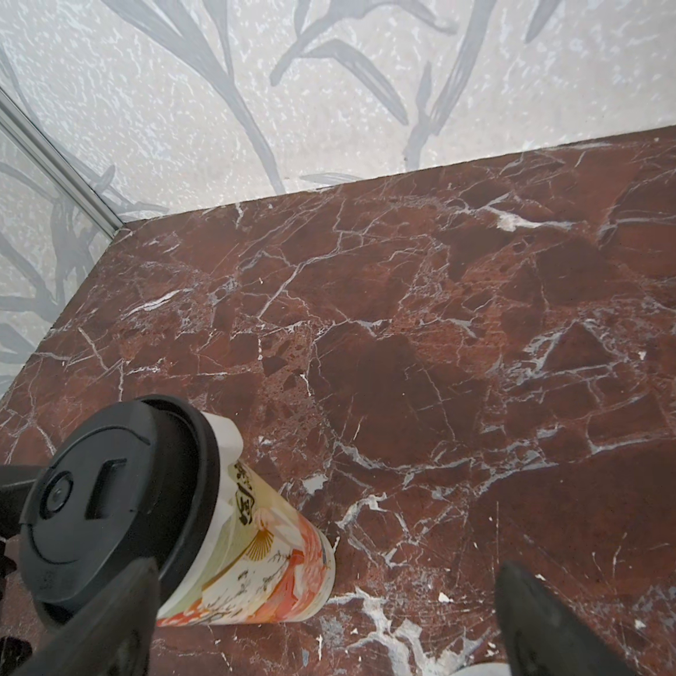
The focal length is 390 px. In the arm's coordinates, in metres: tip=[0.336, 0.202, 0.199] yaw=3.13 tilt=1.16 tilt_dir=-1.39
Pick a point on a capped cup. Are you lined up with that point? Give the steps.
Capped cup: pixel (260, 560)
Where the gripper would land if lowered vertically: (452, 639)
Offset right in the picture ~ -0.063 m
Offset up in the picture ~ 0.022 m
Picture right, in the arm's axes = (cos(yaw), sin(yaw)) = (cos(3.13), sin(3.13)) = (-1.000, 0.012)
Picture up, in the arm's axes = (-sin(yaw), cos(yaw)) = (-0.012, -1.000)
Move = offset right * picture right + offset up * picture up = -0.063 * (-1.000, 0.012) + 0.022 * (-0.012, -1.000) = (0.063, -0.023) m
Target = tip + move = (0.336, 0.202) + (0.063, -0.023) = (0.399, 0.179) m
Distance to move = sqrt(0.063**2 + (-0.023)**2) = 0.067 m
Lined up (within 0.02 m)? 0.067 >= 0.02, so no
